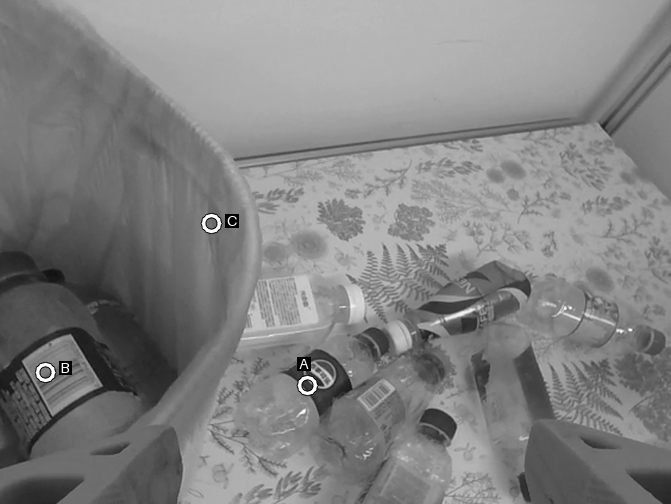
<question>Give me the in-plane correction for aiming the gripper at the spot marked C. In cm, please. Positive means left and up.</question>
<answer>+5.3, +1.2</answer>
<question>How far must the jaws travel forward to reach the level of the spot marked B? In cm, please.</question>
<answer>11.3</answer>
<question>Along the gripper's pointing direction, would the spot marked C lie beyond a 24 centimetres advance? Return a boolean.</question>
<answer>False</answer>
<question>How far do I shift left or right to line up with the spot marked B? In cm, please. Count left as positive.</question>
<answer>+14.9</answer>
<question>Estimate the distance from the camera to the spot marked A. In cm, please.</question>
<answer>37.6</answer>
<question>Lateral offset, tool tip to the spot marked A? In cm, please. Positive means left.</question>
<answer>+3.3</answer>
